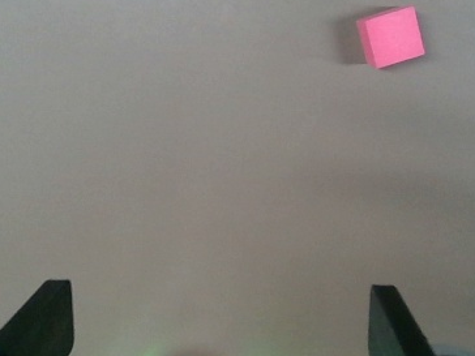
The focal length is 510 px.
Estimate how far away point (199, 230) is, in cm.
72.7
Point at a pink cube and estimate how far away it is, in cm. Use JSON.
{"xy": [389, 34], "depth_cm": 60.3}
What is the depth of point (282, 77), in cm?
67.6
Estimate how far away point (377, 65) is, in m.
0.613
